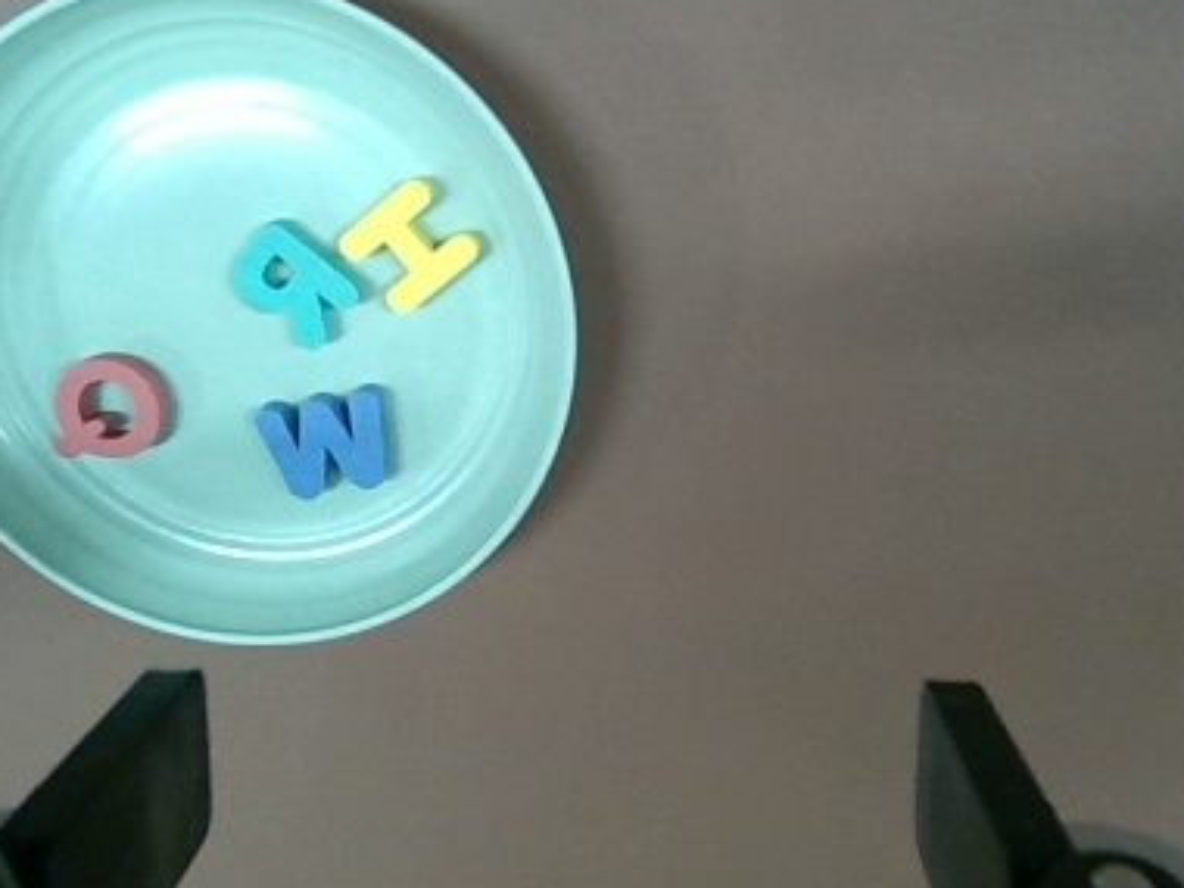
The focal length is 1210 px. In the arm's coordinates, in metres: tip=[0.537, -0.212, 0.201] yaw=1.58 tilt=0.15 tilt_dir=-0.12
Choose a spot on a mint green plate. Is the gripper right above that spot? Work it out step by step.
Mint green plate: at (88, 179)
Where the gripper would land: (619, 331)
Gap right in the picture ≈ -0.155 m
Gap up in the picture ≈ 0.050 m
Picture right, in the arm's axes = (cos(yaw), sin(yaw)) = (cos(1.58), sin(1.58)) = (-0.009, 1.000)
Picture up, in the arm's axes = (-sin(yaw), cos(yaw)) = (-1.000, -0.009)
Move = gap right × picture right + gap up × picture up = -0.155 × (-0.009, 1.000) + 0.050 × (-1.000, -0.009) = (-0.049, -0.155) m
Target = tip + move = (0.537, -0.212) + (-0.049, -0.155) = (0.488, -0.367) m
Distance to move = √((-0.049)² + (-0.155)²) = 0.163 m
Lined up (within 0.02 m)? 0.163 ≥ 0.02, so no
